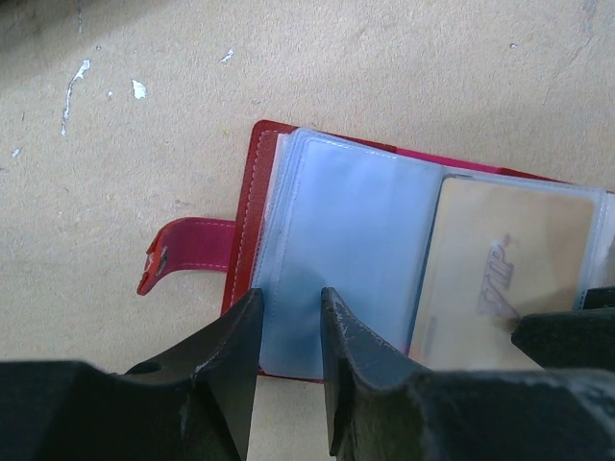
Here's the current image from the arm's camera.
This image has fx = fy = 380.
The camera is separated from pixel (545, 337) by 5 inches.
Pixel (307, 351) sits 6 inches from the camera.
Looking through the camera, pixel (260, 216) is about 6 inches away.
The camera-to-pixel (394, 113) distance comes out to 6 inches.
